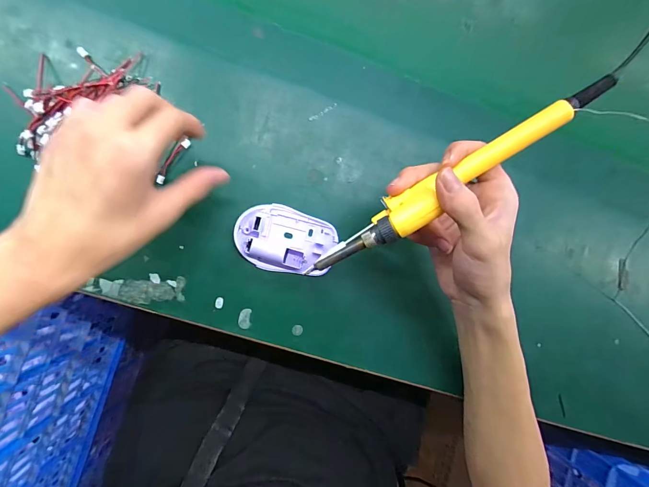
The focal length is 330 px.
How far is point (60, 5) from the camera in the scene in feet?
0.973

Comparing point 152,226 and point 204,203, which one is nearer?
point 152,226

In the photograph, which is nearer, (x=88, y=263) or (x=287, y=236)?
(x=88, y=263)

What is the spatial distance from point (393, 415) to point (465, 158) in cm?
35.2

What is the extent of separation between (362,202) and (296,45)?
169 millimetres

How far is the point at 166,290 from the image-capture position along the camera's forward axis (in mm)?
309

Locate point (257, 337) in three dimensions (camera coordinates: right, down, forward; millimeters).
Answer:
(-66, 91, 319)

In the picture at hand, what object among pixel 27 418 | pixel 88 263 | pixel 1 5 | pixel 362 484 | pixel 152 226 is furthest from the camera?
pixel 27 418

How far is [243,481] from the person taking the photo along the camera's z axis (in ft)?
1.084

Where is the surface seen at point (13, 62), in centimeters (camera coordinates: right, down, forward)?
(-27.8, -16.2, 29.2)

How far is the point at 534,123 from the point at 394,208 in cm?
11.2

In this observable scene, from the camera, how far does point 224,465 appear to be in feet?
1.092

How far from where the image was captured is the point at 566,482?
0.498 meters

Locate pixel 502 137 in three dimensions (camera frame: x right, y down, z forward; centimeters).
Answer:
(12.6, -7.5, 23.2)

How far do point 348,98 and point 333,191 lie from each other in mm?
95

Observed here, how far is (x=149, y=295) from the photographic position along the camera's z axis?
30.7cm

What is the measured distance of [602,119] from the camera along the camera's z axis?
0.361 metres

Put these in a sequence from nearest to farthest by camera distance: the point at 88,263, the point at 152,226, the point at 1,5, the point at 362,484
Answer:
the point at 88,263
the point at 152,226
the point at 1,5
the point at 362,484

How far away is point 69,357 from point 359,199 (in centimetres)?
46.9

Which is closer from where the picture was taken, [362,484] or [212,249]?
[212,249]

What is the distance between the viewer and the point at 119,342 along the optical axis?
1.993ft

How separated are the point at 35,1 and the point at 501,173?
16.85 inches

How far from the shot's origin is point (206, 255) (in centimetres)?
31.5
